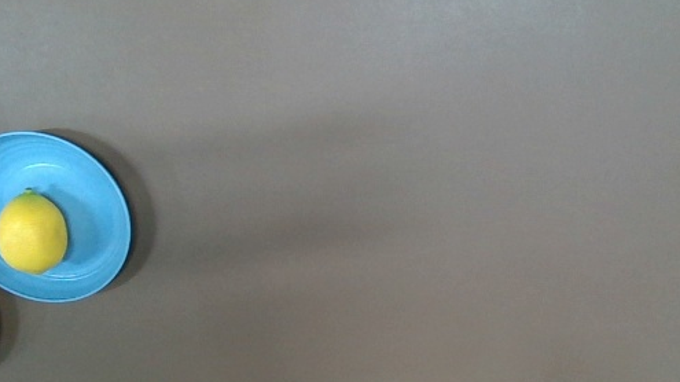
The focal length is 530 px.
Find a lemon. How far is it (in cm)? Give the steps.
Position in the image: (32, 232)
Edge pixels: (5, 208), (58, 261)
Apparent size = sqrt((58 - 5)**2 + (261 - 208)**2) = 75 px
Physical size ~ 7.6 cm
Depth = focal length * physical size / apparent size = 530 * 7.6 / 75 = 53.7 cm
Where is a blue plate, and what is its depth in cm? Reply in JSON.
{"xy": [98, 209], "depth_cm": 59.4}
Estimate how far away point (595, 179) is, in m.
0.596
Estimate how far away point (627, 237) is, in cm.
61.5
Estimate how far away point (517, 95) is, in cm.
57.0
